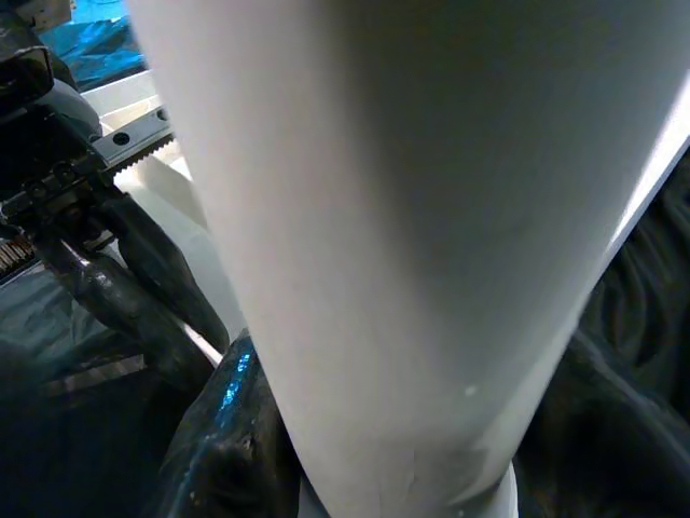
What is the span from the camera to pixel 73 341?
0.174m

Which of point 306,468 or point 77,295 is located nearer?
point 306,468

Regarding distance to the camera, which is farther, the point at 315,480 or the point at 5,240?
the point at 5,240

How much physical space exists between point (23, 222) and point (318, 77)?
129 millimetres

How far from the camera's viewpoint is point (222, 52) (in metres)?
0.045

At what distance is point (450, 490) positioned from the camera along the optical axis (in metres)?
0.061

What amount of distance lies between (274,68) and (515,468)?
0.062m

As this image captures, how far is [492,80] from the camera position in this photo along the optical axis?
0.142 feet

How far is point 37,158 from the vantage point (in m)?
0.131

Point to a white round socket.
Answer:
(485,498)

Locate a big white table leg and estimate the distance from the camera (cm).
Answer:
[388,248], 5.4 cm

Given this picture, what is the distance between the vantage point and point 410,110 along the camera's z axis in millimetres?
45

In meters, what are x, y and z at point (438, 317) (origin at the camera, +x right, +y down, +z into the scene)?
(0.013, 0.009, 0.060)

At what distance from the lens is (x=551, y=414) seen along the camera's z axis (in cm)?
6.1

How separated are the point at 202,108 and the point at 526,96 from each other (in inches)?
1.38

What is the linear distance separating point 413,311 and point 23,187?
0.128m

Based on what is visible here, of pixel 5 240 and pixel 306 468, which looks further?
pixel 5 240

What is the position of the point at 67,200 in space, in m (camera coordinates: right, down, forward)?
(-0.086, -0.016, 0.133)

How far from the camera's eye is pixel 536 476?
0.201ft
